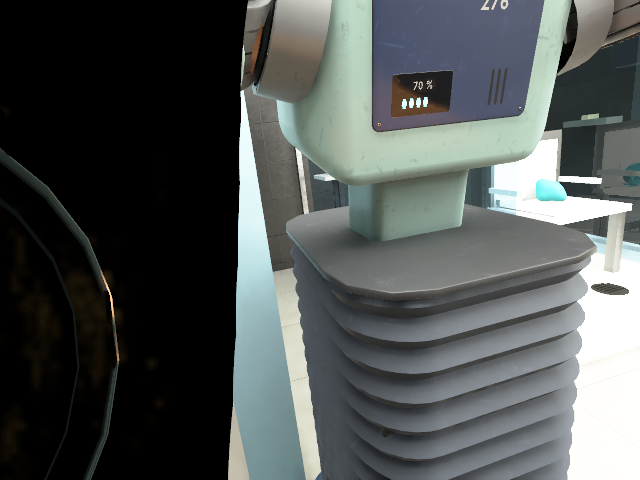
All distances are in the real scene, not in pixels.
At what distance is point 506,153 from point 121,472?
1.555ft

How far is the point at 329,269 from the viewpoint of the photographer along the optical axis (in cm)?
39.4

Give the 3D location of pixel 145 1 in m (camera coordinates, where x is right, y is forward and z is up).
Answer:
(-0.011, 0.022, 0.015)

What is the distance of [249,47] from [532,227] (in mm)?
399

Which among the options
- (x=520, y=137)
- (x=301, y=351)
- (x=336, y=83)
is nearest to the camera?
(x=336, y=83)

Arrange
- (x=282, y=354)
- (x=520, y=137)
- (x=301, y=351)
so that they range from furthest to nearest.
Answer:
(x=301, y=351) > (x=282, y=354) > (x=520, y=137)

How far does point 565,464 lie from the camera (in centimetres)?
45.4

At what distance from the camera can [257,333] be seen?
2.683ft

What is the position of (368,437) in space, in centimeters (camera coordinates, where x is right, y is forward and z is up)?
(5.5, 40.1, -22.4)

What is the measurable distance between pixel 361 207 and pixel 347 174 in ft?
0.413

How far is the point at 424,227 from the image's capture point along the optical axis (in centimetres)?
48.3

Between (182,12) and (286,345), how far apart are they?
75.41 inches

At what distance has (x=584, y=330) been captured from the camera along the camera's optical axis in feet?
4.592

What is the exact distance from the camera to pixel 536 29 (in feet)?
1.199

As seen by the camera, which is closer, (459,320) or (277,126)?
(459,320)

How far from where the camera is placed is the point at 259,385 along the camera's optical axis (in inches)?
33.40

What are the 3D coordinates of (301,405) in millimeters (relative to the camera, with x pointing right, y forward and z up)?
(-73, 1401, -656)

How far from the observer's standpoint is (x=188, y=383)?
0.022 m

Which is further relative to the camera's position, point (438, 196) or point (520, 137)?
point (438, 196)

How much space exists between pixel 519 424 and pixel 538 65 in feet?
1.305

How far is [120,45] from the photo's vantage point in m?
0.025

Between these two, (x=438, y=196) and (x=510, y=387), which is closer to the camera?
(x=510, y=387)

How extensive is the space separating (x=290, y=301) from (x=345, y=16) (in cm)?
215.7
